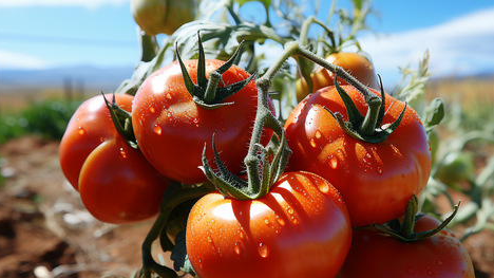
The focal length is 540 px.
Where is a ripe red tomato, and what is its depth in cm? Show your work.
Position in the image: (269, 242)
Endpoints: (191, 263), (347, 221)
Size in pixels = √((347 − 191)² + (263 − 221)²) = 162 px
Actual size ≈ 6.9 cm
Depth = focal length × actual size / size in pixels = 540 × 6.9 / 162 = 23.0 cm
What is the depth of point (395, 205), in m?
0.257
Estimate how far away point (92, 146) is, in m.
0.317
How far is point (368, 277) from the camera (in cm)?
27.2
